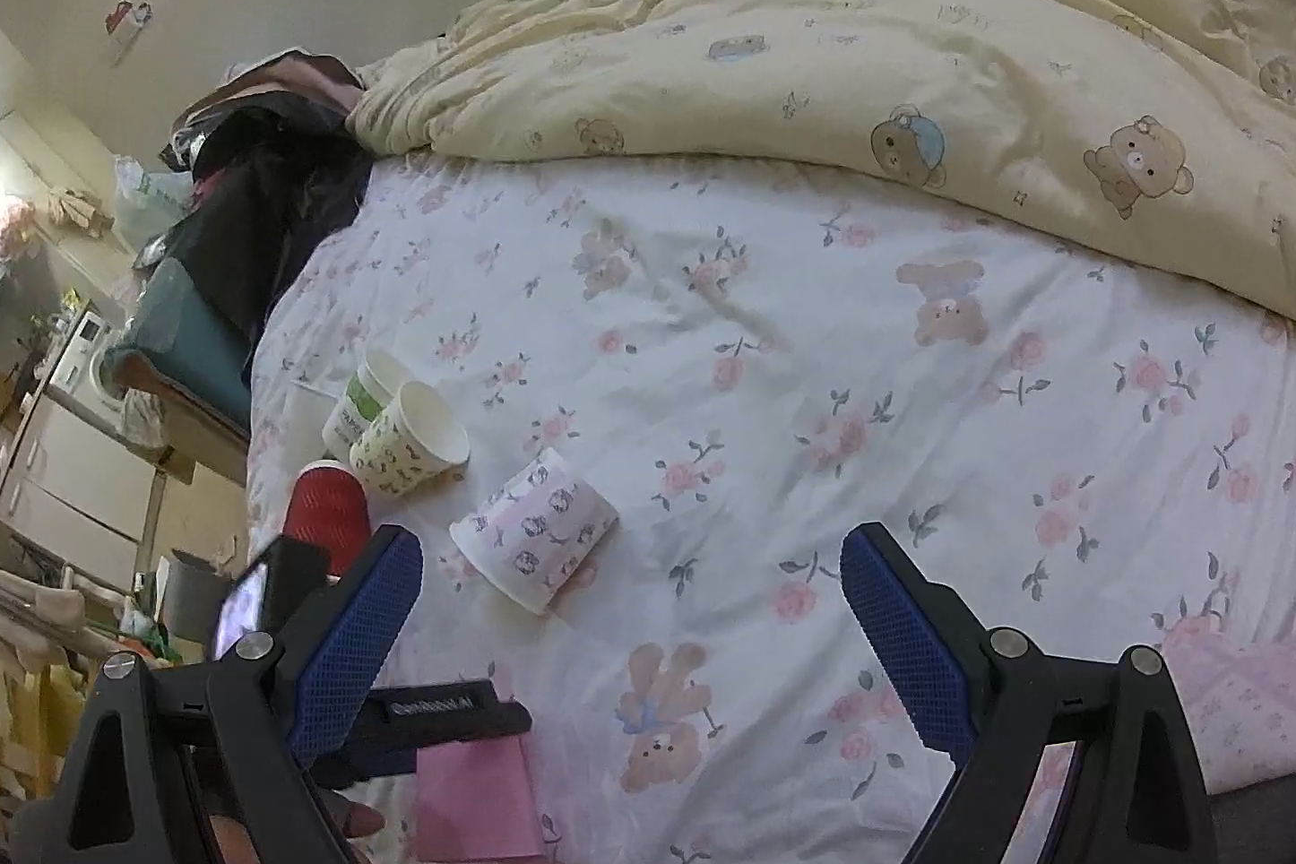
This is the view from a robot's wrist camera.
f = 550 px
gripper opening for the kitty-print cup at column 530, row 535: 7.1 cm
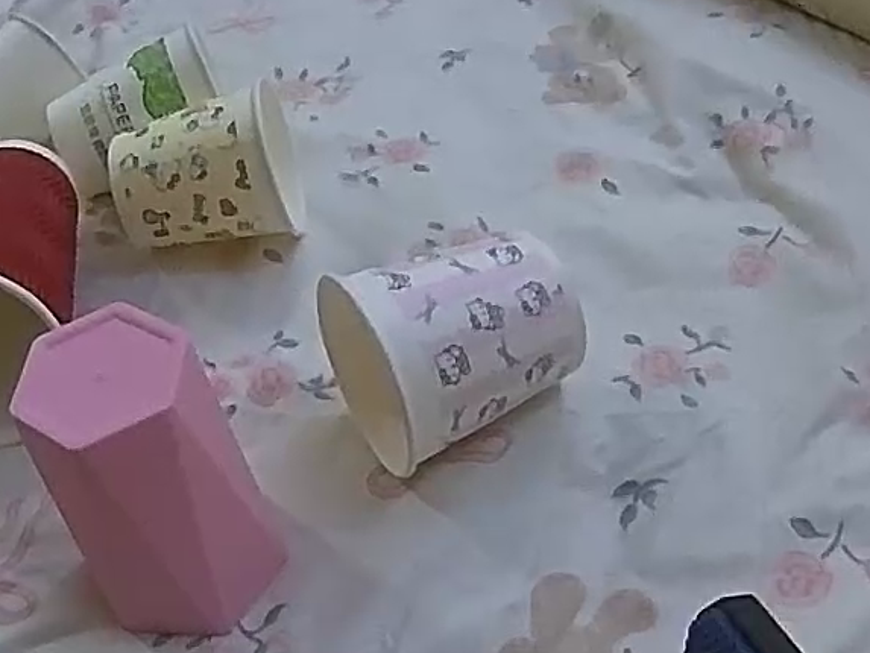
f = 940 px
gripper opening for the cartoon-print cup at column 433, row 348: 5.6 cm
